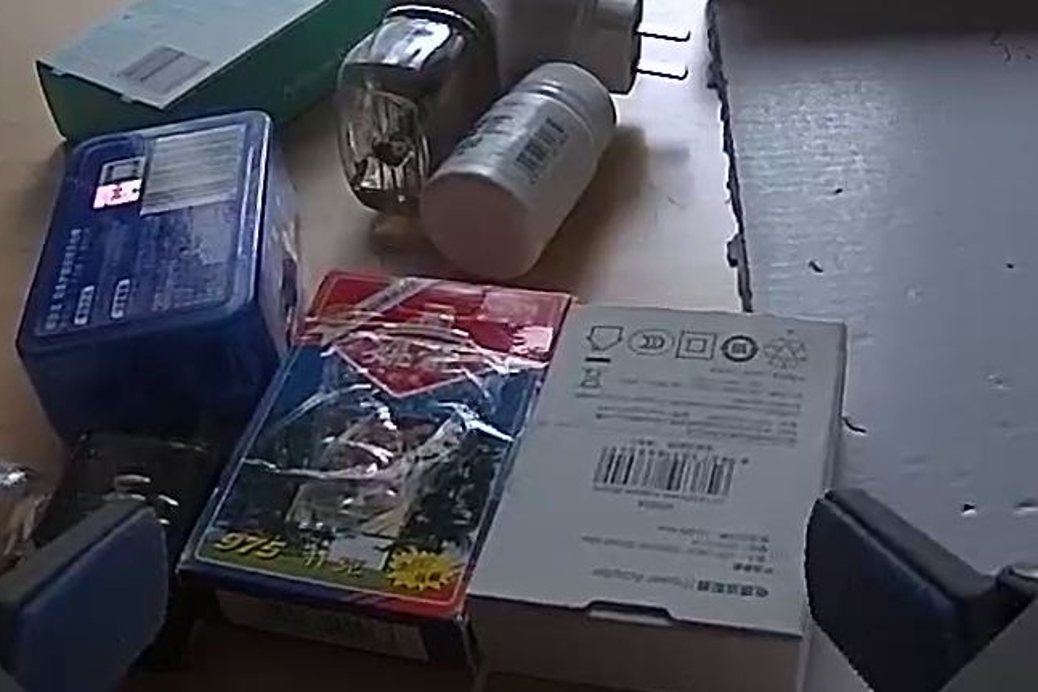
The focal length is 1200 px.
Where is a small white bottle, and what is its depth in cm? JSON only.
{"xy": [523, 159], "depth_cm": 28.5}
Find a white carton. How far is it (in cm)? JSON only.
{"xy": [676, 450], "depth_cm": 21.2}
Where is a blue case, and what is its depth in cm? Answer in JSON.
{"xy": [154, 272], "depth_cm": 26.5}
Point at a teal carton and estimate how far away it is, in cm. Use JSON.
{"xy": [220, 32], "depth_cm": 35.8}
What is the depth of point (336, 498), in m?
0.23
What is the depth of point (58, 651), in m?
0.10
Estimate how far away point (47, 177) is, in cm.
36.6
